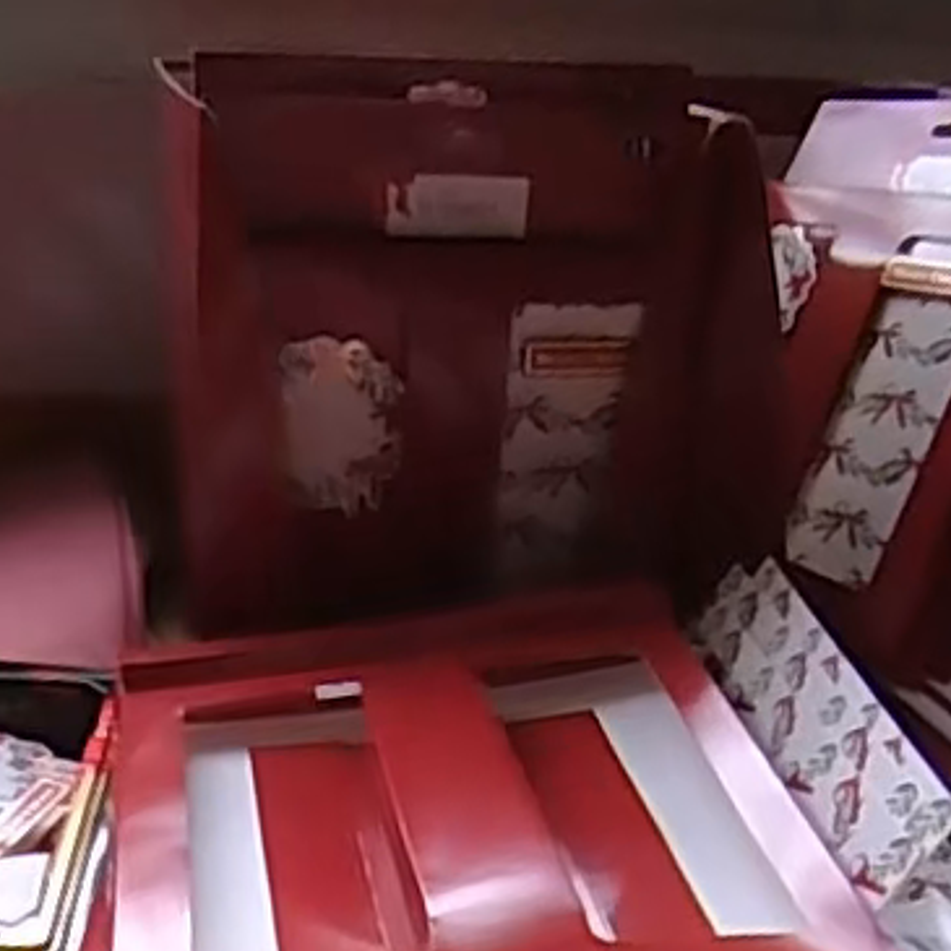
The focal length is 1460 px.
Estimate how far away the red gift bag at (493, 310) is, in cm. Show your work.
Endpoints: (175, 342), (776, 342)
Physical size ≈ 23.9 cm
Size in the image = 776 - 175 = 601 px
Depth = focal length · physical size / size in the image = 1460 · 23.9 / 601 = 58.1 cm
